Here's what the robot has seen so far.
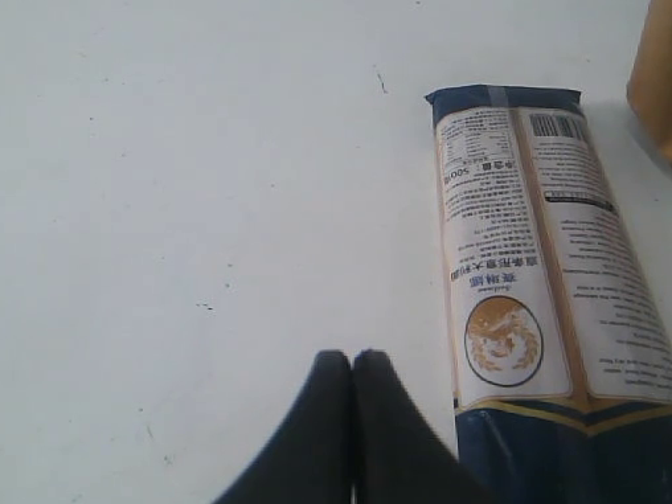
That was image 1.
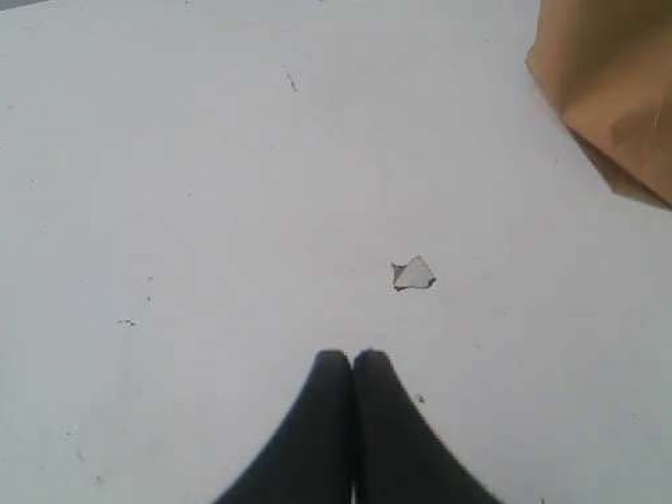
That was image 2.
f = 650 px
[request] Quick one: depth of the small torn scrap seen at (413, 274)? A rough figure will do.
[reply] 32 cm.
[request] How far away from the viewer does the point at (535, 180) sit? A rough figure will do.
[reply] 36 cm.
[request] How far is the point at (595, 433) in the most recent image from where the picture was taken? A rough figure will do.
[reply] 25 cm.
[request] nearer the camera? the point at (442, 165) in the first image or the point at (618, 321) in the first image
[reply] The point at (618, 321) in the first image.
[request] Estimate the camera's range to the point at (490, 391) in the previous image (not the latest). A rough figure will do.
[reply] 25 cm.
